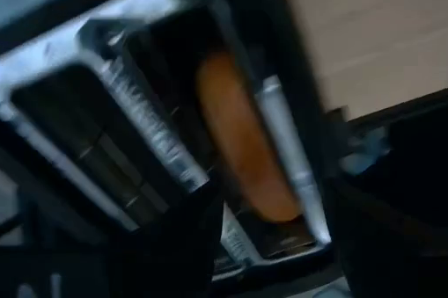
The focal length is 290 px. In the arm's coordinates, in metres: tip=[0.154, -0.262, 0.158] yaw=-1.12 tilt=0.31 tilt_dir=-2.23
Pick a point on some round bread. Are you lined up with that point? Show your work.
Round bread: pixel (245, 153)
Where the gripper would land: (269, 165)
Error right in the image ≈ -0.011 m
Error up in the image ≈ 0.007 m
Image right, in the arm's axes = (cos(yaw), sin(yaw)) = (cos(-1.12), sin(-1.12)) = (0.436, -0.900)
Image up, in the arm's axes = (-sin(yaw), cos(yaw)) = (0.900, 0.436)
Move = error right × image right + error up × image up = -0.011 × (0.436, -0.900) + 0.007 × (0.900, 0.436) = (0.002, 0.013) m
New position = tip + move = (0.154, -0.262) + (0.002, 0.013) = (0.156, -0.249) m
Length of the move = √(0.002² + 0.013²) = 0.013 m
Lined up (within 0.02 m)? 0.013 < 0.02, so yes
